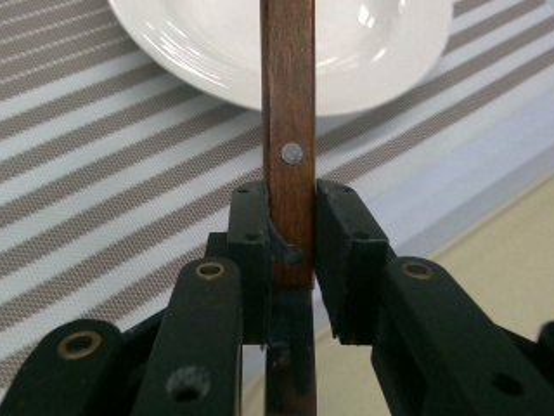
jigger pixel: Jigger not found
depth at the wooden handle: 0.097 m
